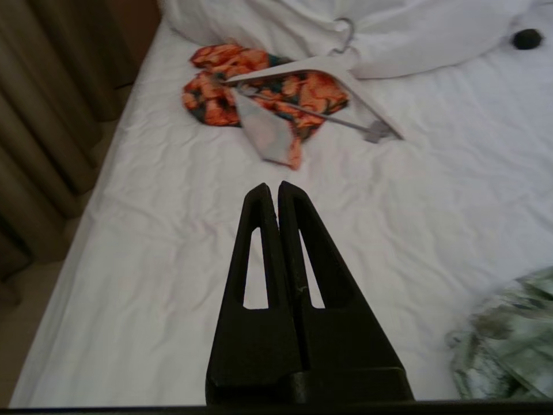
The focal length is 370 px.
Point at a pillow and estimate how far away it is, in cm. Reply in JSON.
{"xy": [391, 38], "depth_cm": 82.9}
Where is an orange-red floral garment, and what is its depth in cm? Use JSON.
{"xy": [309, 90], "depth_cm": 87.7}
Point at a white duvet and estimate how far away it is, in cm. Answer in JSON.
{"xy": [460, 206], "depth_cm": 64.5}
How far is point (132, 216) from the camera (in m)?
0.750
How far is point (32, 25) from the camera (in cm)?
141.6
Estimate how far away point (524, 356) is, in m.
0.443
